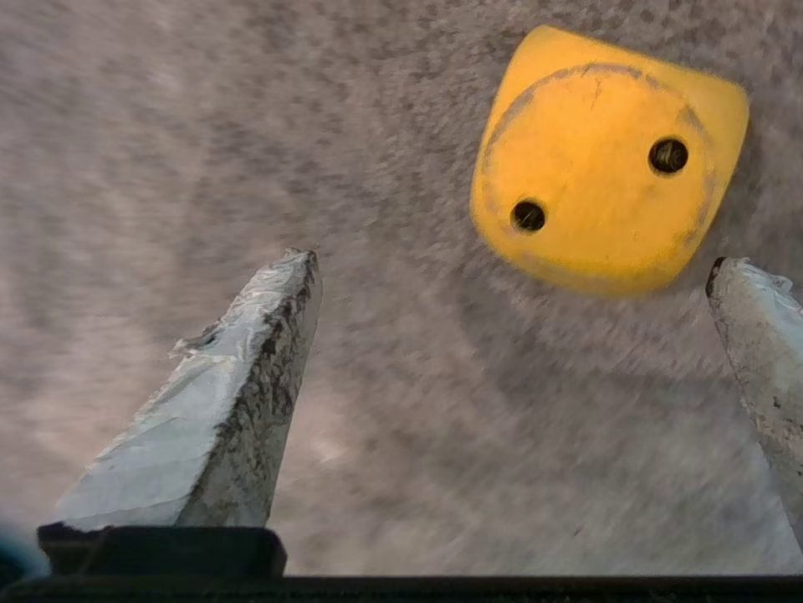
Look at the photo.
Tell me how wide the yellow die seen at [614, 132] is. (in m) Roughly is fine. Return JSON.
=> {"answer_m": 0.05}
